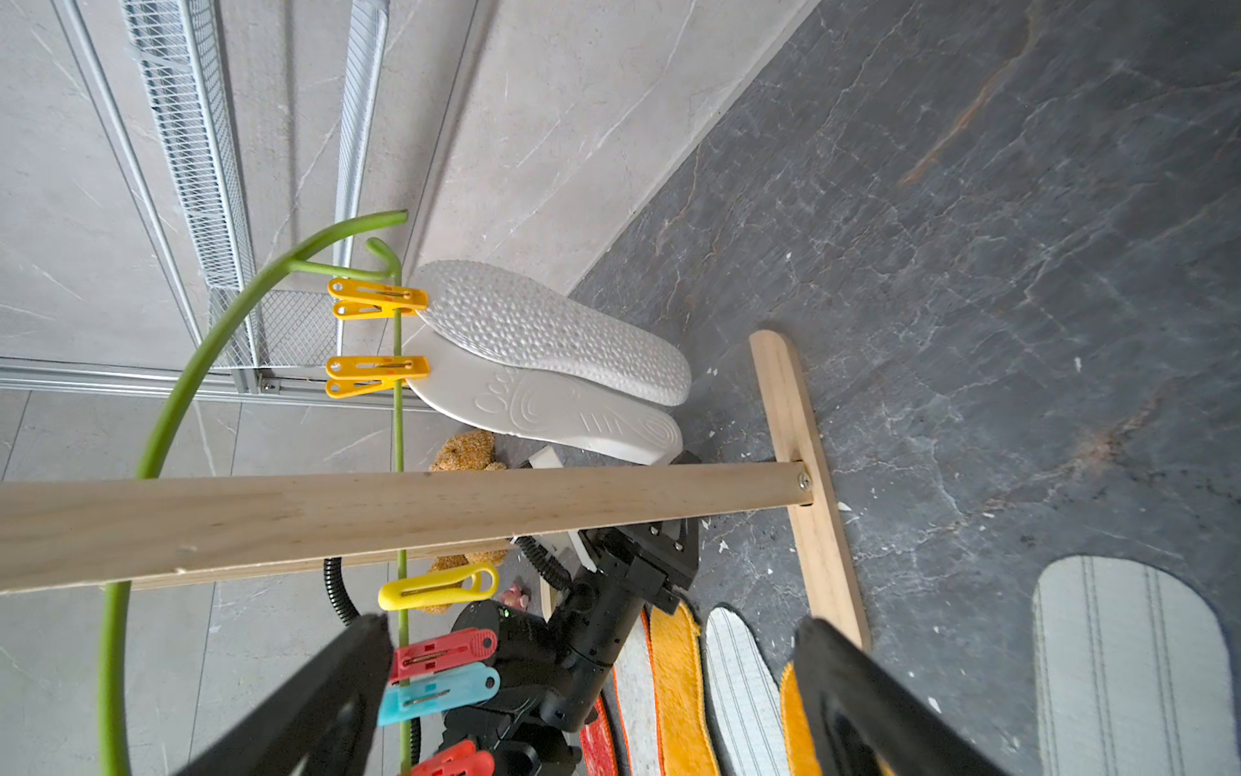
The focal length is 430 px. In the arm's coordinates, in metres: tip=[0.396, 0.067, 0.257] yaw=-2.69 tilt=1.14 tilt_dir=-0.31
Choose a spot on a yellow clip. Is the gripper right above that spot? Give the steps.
Yellow clip: pixel (368, 300)
Spot straight below the gripper: (1000, 556)
Error right in the picture ≈ -0.204 m
Error up in the picture ≈ 0.137 m
Picture right, in the arm's axes = (cos(yaw), sin(yaw)) = (cos(-2.69), sin(-2.69)) = (-0.900, -0.436)
Picture up, in the arm's axes = (-sin(yaw), cos(yaw)) = (0.436, -0.900)
Move = error right * picture right + error up * picture up = -0.204 * (-0.900, -0.436) + 0.137 * (0.436, -0.900) = (0.243, -0.034) m
New position = tip + move = (0.396, 0.067) + (0.243, -0.034) = (0.639, 0.033) m
Length of the move = sqrt(0.243^2 + (-0.034)^2) = 0.245 m
Lined up (within 0.02 m)? 0.245 >= 0.02, so no
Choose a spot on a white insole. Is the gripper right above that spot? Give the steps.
White insole: pixel (493, 311)
Spot straight below the gripper: (1000, 556)
Error right in the picture ≈ -0.199 m
Error up in the picture ≈ 0.146 m
Picture right, in the arm's axes = (cos(yaw), sin(yaw)) = (cos(-2.69), sin(-2.69)) = (-0.900, -0.436)
Picture up, in the arm's axes = (-sin(yaw), cos(yaw)) = (0.436, -0.900)
Move = error right * picture right + error up * picture up = -0.199 * (-0.900, -0.436) + 0.146 * (0.436, -0.900) = (0.243, -0.045) m
New position = tip + move = (0.396, 0.067) + (0.243, -0.045) = (0.639, 0.022) m
Length of the move = sqrt(0.243^2 + (-0.045)^2) = 0.247 m
Lined up (within 0.02 m)? 0.247 >= 0.02, so no
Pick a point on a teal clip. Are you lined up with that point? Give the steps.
Teal clip: pixel (463, 685)
Spot straight below the gripper: (1000, 556)
Error right in the picture ≈ -0.147 m
Error up in the picture ≈ -0.058 m
Picture right, in the arm's axes = (cos(yaw), sin(yaw)) = (cos(-2.69), sin(-2.69)) = (-0.900, -0.436)
Picture up, in the arm's axes = (-sin(yaw), cos(yaw)) = (0.436, -0.900)
Move = error right * picture right + error up * picture up = -0.147 * (-0.900, -0.436) + (-0.058) * (0.436, -0.900) = (0.107, 0.116) m
New position = tip + move = (0.396, 0.067) + (0.107, 0.116) = (0.503, 0.183) m
Length of the move = sqrt(0.107^2 + 0.116^2) = 0.158 m
Lined up (within 0.02 m)? 0.158 >= 0.02, so no
